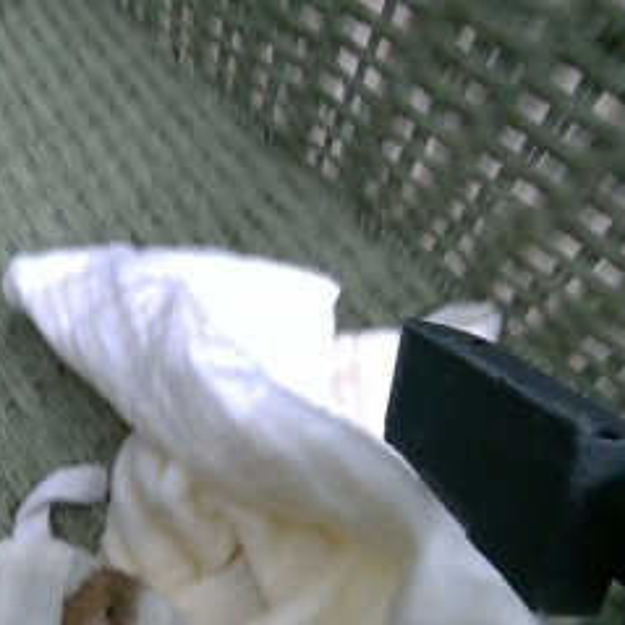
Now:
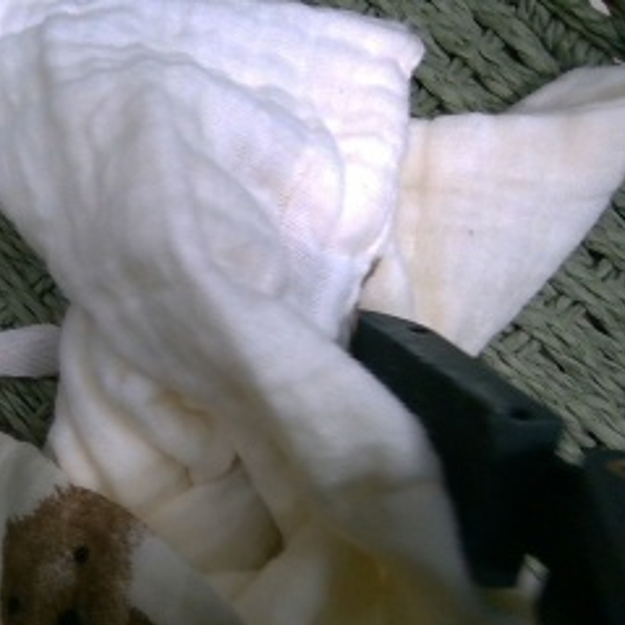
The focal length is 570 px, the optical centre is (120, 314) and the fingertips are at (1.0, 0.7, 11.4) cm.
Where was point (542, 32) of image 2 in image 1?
[429, 280]
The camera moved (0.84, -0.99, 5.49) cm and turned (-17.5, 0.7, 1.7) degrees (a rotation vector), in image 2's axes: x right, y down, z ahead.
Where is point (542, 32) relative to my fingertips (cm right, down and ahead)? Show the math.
Match in image 1: (429, 280)
Lens distortion: small
Corrected for the turn = (429, 280) rotated by (17.5, -0.7, -1.7) degrees = (438, 87)
Parallax in x = 438 - 542 = -104 px
Pixels from centre = 438 - 120 = 318 px
Depth = (focal length * move right - pixels from centre * move ahead) / parallax = (570 * 0.84 - 318 * 5.49) / (-104) = (478.8 - 1745.82) / (-104) = -1267.02 / (-104) = 12.2 cm
Right of the camera = (x - centre x) * depth / focal length = (542 - 120) * 12.2 / 570 = 9.0 cm
Down from the camera = (y - centre y) * depth / focal length = (32 - 314) * 12.2 / 570 = -6.0 cm
From the fingertips = (right, down, depth) - fingertips = (9.0, -6.0, 12.2) - (1.0, 0.7, 11.4) = (8.0, -6.7, 0.8) cm
Between the fingers? no
